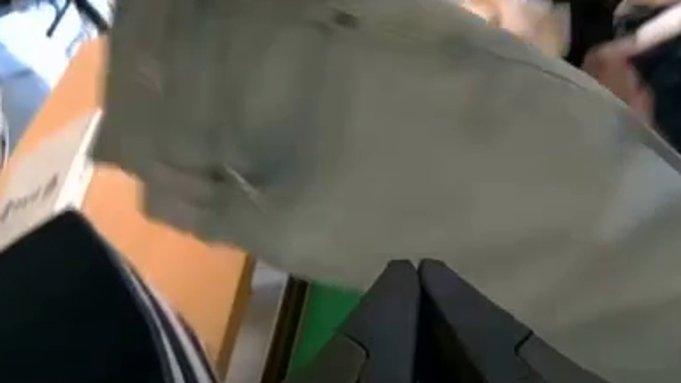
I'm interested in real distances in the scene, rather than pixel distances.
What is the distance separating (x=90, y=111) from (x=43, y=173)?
0.17 m

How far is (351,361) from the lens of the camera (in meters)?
0.07

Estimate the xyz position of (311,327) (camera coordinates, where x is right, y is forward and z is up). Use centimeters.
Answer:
(-3.5, 68.8, -16.5)

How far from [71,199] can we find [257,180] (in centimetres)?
80.1

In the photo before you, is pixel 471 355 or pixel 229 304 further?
pixel 229 304

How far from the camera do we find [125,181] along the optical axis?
1008 mm

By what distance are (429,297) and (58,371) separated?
634 millimetres

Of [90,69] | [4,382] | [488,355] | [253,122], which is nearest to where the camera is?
[488,355]

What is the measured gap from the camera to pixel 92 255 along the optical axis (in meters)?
0.56

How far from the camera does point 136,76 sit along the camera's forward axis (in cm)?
33.9

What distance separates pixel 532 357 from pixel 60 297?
0.59 meters

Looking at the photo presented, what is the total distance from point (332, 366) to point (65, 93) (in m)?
1.46

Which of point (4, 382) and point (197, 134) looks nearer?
point (197, 134)

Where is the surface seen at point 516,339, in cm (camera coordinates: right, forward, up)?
(2.3, 7.3, -1.9)

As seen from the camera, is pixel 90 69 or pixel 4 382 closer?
pixel 4 382

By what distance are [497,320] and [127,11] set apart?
312 millimetres

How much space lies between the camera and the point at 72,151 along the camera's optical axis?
112.3cm

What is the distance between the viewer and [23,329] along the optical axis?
575mm

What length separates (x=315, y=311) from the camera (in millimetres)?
700

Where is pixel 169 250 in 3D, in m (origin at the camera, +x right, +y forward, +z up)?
(-0.256, 0.856, -0.088)

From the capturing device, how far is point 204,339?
2.375 feet

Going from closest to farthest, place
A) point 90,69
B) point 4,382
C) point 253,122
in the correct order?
1. point 253,122
2. point 4,382
3. point 90,69

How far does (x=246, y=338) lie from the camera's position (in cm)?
71.4
